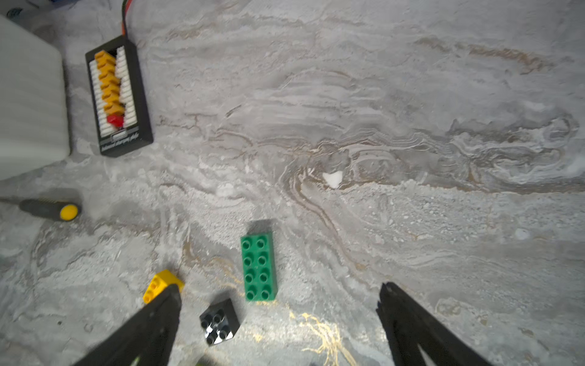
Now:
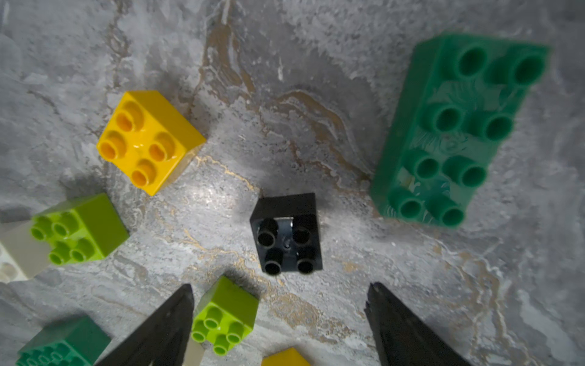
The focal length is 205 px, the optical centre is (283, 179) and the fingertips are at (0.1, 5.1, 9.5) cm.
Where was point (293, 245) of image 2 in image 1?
[217, 326]
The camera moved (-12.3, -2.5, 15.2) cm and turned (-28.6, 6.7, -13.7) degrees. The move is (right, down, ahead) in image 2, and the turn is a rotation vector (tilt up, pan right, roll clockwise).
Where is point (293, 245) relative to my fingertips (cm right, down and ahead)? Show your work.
In image 1: (217, 326)
Lens distortion: small
With the camera's turn undone = (217, 326) rotated by (28.6, -6.7, 13.7) degrees = (185, 190)
Parallax in x = 185 - 293 = -108 px
Pixels from centre = 185 - 283 = -98 px
Depth = (focal length × move right - pixels from centre × move ahead) / parallax = (205 × (-12.3) - (-98) × 15.2) / (-108) = (-2521.5 - (-1489.6)) / (-108) = -1031.9 / (-108) = 9.6 cm
Right of the camera ≈ 0.5 cm
Down from the camera ≈ 2.9 cm
Offset = (right, down, depth) - fingertips = (0.5, 2.9, 9.6) - (0.1, 5.1, 9.5) = (0.4, -2.2, 0.1) cm
Between the fingers? no
